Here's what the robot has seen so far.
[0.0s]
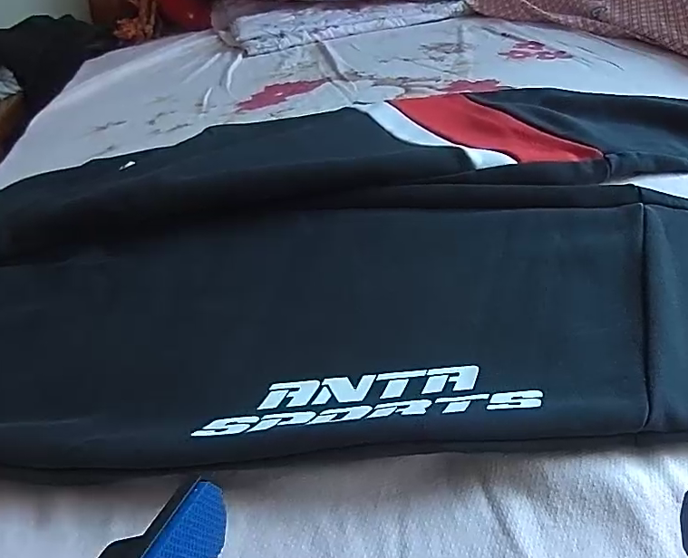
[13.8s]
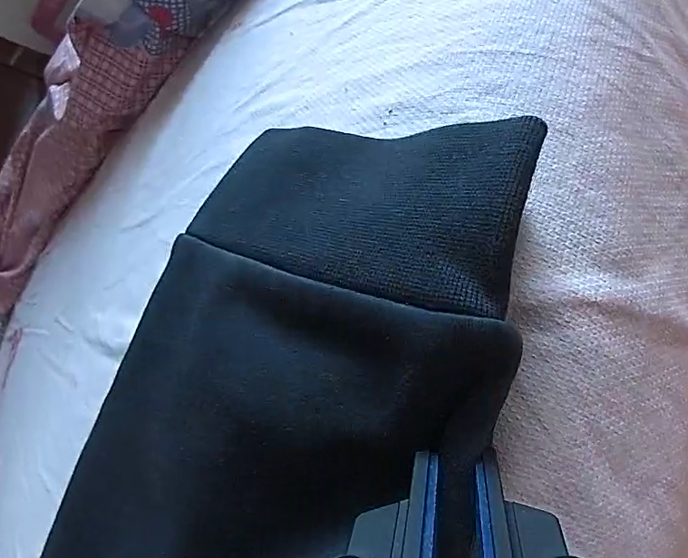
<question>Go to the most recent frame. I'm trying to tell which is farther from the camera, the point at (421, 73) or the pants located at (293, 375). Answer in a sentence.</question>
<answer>Out of the point at (421, 73) and the pants located at (293, 375), the one further from the camera is the point at (421, 73).</answer>
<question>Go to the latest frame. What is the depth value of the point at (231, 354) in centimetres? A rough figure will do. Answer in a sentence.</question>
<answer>The point at (231, 354) lies at roughly 15 centimeters from the camera.</answer>
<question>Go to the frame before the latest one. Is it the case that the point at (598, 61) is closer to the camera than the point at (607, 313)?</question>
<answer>nope</answer>
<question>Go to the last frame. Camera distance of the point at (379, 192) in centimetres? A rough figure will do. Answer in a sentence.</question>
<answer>The point at (379, 192) appears at a camera distance of 15 centimeters.</answer>
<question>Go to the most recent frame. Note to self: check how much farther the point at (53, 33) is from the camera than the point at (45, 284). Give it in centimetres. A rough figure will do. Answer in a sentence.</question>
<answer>Relative to the point at (45, 284), the point at (53, 33) is further back by 107 centimeters.</answer>
